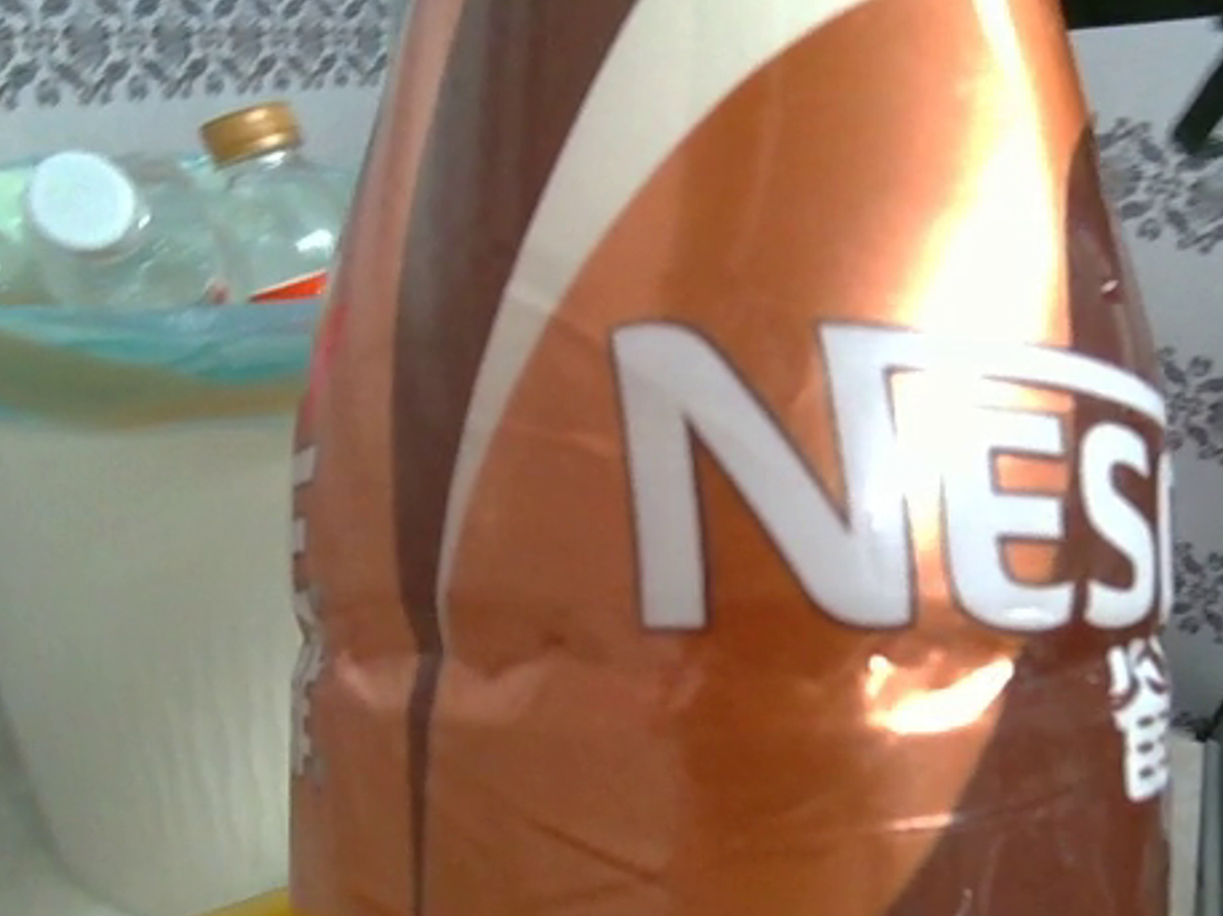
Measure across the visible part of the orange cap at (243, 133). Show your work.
Actual size ~ 3.9 cm
Opposite edges: (205, 143), (296, 120)
Size in the image = sqrt((296 - 205)**2 + (143 - 120)**2) = 94 px
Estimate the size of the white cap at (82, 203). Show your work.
Actual size ~ 3.2 cm
Opposite edges: (67, 249), (98, 155)
Size in the image = sqrt((98 - 67)**2 + (249 - 155)**2) = 99 px
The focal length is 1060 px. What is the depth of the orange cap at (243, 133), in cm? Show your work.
Depth = focal length * actual size / size in the image = 1060 * 3.9 / 94 = 44.0 cm
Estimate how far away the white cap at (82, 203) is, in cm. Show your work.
Depth = focal length * actual size / size in the image = 1060 * 3.2 / 99 = 34.3 cm
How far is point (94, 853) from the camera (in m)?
0.472
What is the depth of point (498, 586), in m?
0.054
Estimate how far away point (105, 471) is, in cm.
35.2
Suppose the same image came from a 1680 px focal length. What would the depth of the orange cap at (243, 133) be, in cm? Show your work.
Depth = focal length * actual size / size in the image = 1680 * 3.9 / 94 = 69.7 cm
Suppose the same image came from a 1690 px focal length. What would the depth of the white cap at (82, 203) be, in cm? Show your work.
Depth = focal length * actual size / size in the image = 1690 * 3.2 / 99 = 54.6 cm
